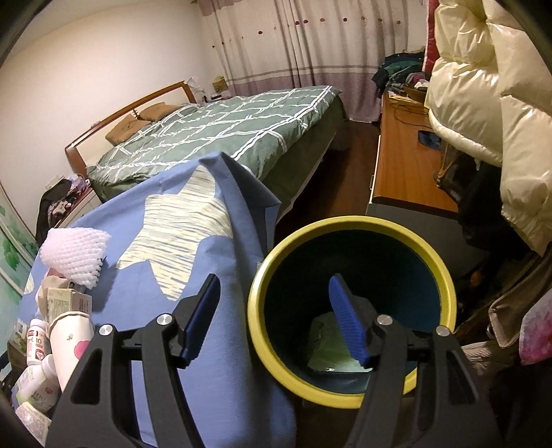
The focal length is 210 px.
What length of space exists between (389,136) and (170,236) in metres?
0.851

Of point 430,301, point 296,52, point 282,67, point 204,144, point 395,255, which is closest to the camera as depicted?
point 430,301

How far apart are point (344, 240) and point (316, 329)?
0.214 metres

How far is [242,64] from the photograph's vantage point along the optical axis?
96.89 inches

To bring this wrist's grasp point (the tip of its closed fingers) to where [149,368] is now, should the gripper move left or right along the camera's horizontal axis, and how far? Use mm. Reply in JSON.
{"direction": "left", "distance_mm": 40}

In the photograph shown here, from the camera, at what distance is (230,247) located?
0.240m

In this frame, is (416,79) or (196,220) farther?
(416,79)

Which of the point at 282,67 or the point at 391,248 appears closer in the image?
the point at 391,248

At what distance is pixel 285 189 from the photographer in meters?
1.012

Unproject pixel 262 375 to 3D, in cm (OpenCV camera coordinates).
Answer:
(-1.1, 14.2, 16.4)

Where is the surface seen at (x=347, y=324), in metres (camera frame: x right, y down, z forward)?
(0.033, 0.044, 0.082)

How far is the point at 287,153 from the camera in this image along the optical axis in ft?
3.215

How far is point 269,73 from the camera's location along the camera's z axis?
2.443 metres

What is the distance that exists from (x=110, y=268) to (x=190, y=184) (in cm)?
18.3

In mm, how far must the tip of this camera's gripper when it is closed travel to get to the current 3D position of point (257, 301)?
98

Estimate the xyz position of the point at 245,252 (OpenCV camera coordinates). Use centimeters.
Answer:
(-4.2, 3.8, 30.4)

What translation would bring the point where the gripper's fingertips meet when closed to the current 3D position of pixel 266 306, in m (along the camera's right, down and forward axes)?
(-0.009, 0.056, 0.098)

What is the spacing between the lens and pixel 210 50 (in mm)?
2424

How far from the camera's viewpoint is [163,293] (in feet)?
0.619

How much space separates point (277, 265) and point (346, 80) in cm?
274.4

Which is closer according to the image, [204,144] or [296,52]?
[204,144]

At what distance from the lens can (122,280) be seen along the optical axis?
21.1cm

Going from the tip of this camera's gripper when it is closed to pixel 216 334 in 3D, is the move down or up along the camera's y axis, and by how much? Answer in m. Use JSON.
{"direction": "down", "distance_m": 0.053}

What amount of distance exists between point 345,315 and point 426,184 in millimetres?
573

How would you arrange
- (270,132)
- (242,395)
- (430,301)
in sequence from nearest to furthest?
(242,395) < (430,301) < (270,132)

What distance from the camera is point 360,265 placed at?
0.295 m

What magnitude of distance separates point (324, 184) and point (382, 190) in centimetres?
117.2
